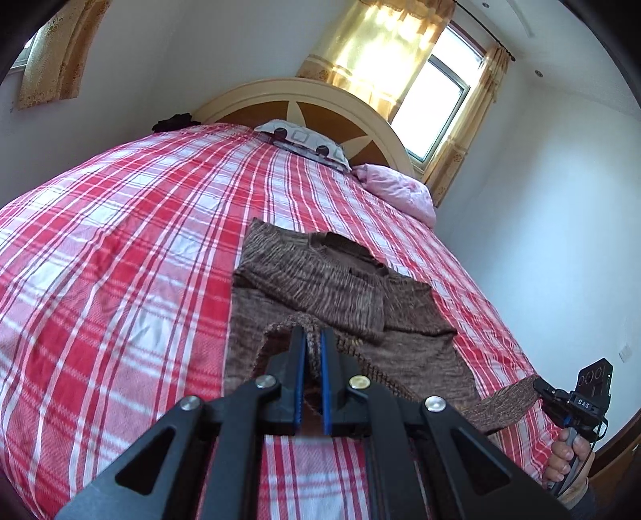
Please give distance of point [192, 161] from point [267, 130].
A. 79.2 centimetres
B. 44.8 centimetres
A
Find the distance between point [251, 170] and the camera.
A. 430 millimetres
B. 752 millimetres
B
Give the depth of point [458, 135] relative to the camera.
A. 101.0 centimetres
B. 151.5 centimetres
B
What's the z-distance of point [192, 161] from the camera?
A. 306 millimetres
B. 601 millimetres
B
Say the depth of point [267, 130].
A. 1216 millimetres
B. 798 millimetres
A
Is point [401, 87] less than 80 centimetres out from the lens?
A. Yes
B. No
B
